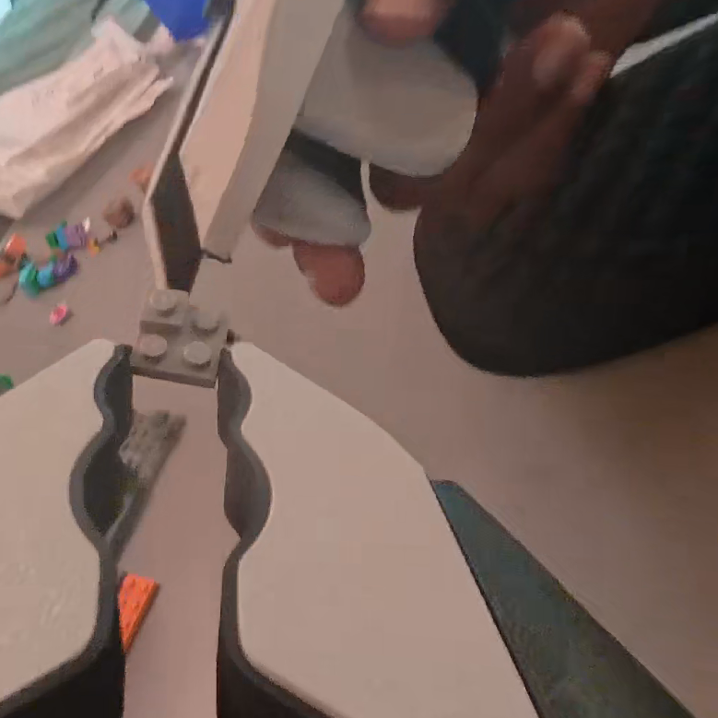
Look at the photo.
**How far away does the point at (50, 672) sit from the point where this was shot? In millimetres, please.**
It's about 62mm away.

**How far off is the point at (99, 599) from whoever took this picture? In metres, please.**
Roughly 0.071m from the viewpoint.

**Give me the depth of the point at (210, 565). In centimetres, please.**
Around 27.9cm.

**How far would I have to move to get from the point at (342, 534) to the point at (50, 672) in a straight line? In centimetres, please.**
That's roughly 3.7cm.

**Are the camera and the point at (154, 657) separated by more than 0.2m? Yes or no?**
Yes.

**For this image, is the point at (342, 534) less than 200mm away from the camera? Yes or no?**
Yes.

